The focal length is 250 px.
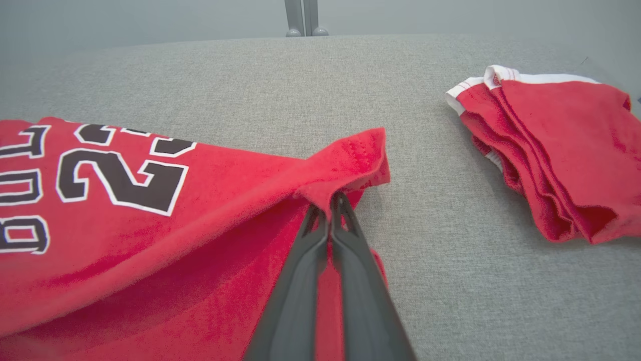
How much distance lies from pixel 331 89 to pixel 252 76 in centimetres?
9.5

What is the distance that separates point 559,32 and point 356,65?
66.2 centimetres

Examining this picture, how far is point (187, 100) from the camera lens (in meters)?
0.26

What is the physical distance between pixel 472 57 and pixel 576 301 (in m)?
0.27

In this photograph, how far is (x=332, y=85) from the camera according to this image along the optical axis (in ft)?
0.88

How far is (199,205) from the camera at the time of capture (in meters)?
0.16

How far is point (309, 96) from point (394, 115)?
8.9cm

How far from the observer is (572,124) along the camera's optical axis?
0.590 feet

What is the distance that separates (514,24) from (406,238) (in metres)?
0.70

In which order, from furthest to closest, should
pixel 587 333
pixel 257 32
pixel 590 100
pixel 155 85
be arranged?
pixel 257 32, pixel 155 85, pixel 590 100, pixel 587 333

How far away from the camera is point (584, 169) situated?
158 millimetres

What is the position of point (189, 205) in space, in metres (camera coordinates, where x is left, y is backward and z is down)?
(0.085, -0.159, 0.017)

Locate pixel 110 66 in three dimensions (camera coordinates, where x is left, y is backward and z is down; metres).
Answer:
(0.280, -0.317, -0.151)

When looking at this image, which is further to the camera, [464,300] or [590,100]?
[590,100]

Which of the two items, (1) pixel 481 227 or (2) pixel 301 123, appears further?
(2) pixel 301 123

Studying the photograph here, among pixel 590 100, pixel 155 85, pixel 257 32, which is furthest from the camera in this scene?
pixel 257 32

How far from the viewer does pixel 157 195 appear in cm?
16.0

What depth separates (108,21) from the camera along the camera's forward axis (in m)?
0.58

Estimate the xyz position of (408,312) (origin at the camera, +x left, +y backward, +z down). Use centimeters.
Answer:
(-5.7, -15.7, 8.5)

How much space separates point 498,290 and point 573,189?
0.265 ft

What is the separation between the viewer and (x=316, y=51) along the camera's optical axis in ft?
1.03

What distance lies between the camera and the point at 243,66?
11.74 inches

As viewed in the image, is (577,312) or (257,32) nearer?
(577,312)
